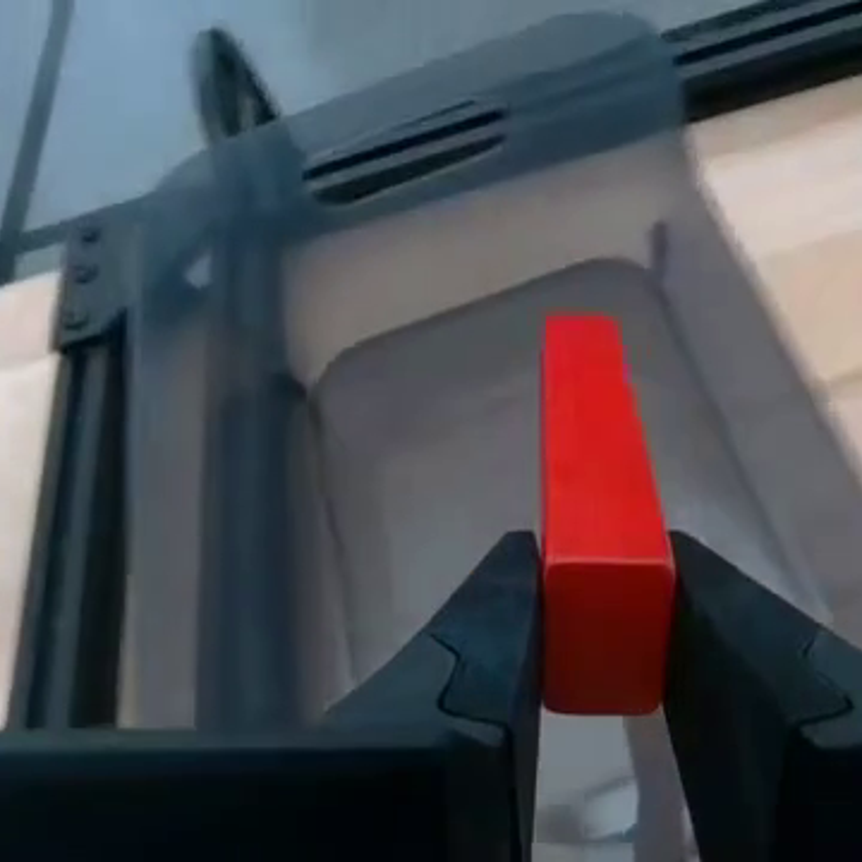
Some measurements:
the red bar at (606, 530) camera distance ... 9 centimeters
